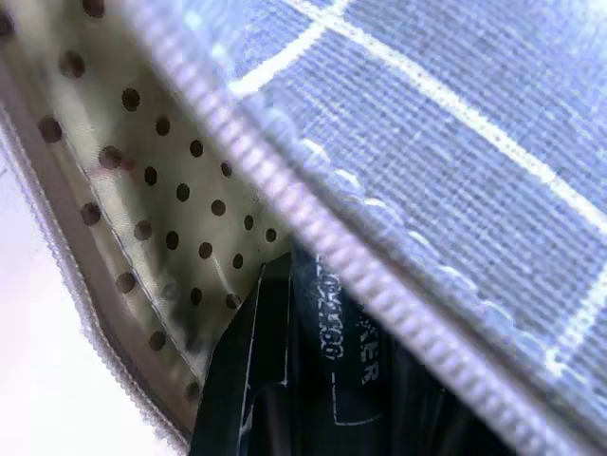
distance camera to the plaid outer fabric near (454, 123) = 60 mm
the black marker near (323, 380) depth estimate = 65 mm
sensor-to-spot at pixel (155, 260) distance = 83 mm
the spot at pixel (340, 406) depth estimate = 64 mm
the spot at pixel (283, 339) depth from viewpoint = 61 mm
the spot at pixel (279, 51) z distance from camera = 60 mm
straight-line distance the spot at pixel (416, 71) to the black marker near (323, 380) = 55 mm
distance between the spot at pixel (295, 300) and the plaid outer fabric near (454, 123) = 40 mm
